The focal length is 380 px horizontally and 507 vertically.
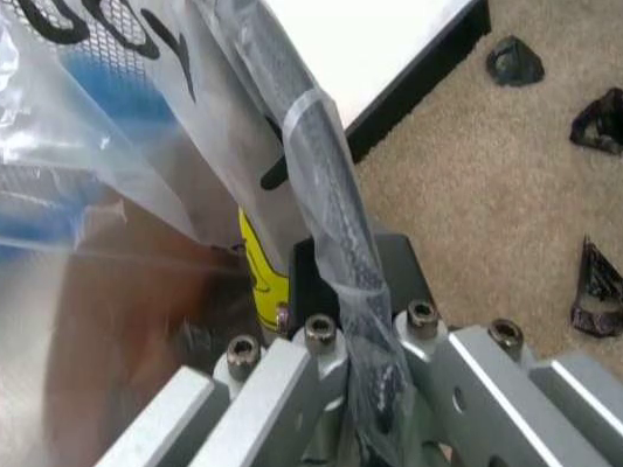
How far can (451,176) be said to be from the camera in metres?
0.467

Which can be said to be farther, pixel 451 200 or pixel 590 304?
pixel 451 200

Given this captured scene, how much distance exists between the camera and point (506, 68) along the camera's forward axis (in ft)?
1.602

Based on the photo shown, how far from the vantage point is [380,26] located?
0.455 m

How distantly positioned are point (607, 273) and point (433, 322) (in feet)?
1.175

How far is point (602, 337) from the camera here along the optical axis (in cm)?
34.1

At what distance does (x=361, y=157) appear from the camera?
533mm

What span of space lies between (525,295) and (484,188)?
0.350 feet

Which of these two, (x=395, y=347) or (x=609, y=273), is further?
(x=609, y=273)

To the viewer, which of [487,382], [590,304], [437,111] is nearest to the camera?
[487,382]

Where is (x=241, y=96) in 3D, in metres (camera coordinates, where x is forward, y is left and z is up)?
(0.120, 0.023, 0.033)

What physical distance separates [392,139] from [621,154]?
248 mm

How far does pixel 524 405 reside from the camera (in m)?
0.068

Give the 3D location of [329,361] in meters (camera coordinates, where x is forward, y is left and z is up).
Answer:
(0.091, -0.004, -0.023)

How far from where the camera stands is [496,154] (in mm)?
452

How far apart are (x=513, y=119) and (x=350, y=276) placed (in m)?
0.448

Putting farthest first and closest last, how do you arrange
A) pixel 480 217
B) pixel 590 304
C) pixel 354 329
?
pixel 480 217, pixel 590 304, pixel 354 329

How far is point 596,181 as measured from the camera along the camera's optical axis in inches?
15.44

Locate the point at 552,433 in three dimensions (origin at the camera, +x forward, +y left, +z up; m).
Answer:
(0.063, -0.039, -0.024)

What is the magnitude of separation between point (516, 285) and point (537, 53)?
0.793 ft

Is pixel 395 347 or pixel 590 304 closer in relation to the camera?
pixel 395 347

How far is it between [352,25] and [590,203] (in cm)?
28.8

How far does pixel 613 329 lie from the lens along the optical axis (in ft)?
1.108
